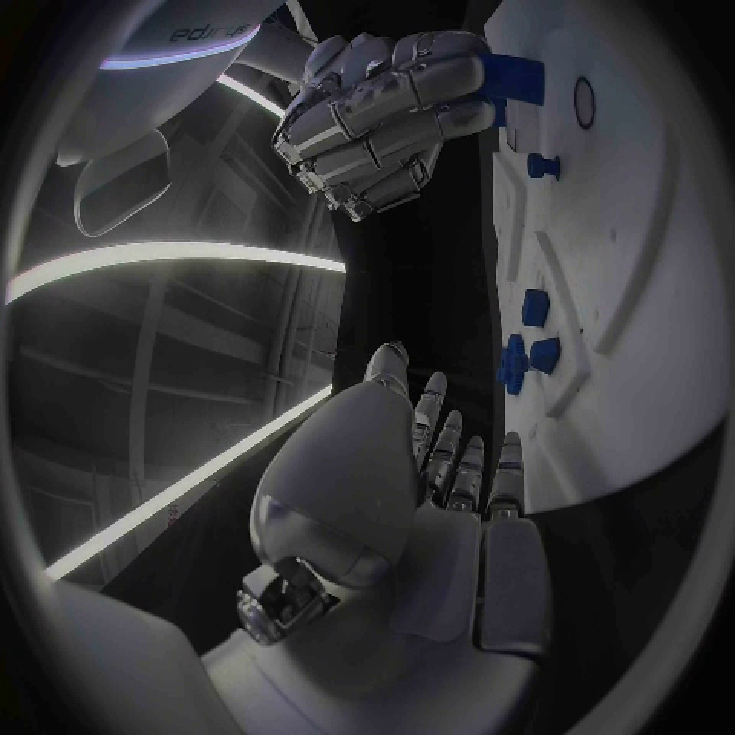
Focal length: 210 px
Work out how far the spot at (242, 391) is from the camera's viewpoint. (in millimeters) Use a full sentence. The range from the camera to the spot at (242, 391) is 2084 mm.
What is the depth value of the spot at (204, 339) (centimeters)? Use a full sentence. The z-distance from the camera to the spot at (204, 339) is 161.1 cm.
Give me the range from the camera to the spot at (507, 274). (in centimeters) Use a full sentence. The range from the camera to the spot at (507, 274) is 20.7 cm.
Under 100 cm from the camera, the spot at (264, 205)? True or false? false
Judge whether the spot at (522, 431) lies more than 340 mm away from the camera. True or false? false
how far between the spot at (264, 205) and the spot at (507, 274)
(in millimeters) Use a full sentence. Measured point to point, the spot at (264, 205) and the spot at (507, 274) are 2663 mm apart.
